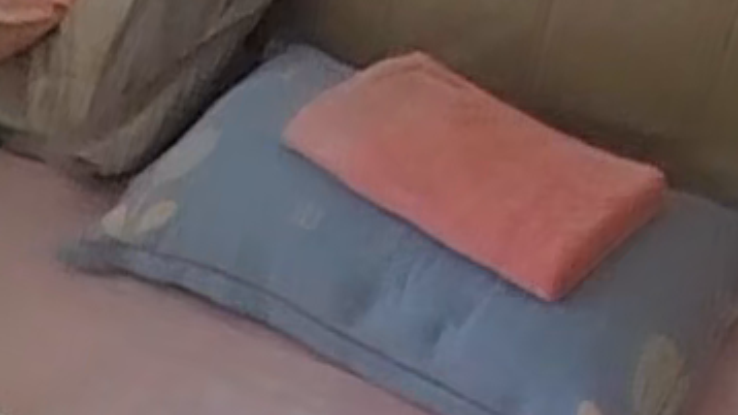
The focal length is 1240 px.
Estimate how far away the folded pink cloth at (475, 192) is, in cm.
138.2
